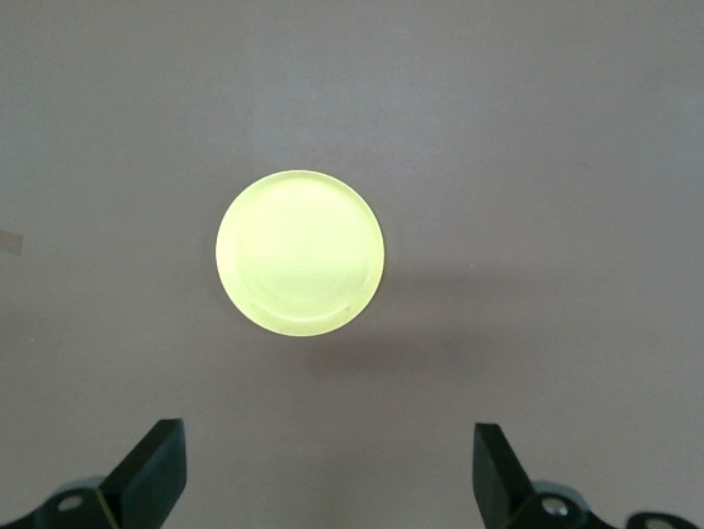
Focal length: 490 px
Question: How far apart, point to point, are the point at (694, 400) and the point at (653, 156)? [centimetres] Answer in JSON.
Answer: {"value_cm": 30}

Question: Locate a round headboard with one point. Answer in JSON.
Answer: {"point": null}

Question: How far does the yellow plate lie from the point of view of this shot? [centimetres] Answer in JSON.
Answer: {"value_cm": 56}

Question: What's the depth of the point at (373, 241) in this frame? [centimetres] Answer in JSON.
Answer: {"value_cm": 55}

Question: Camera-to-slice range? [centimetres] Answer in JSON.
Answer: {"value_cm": null}

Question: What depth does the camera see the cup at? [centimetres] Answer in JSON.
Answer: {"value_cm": null}

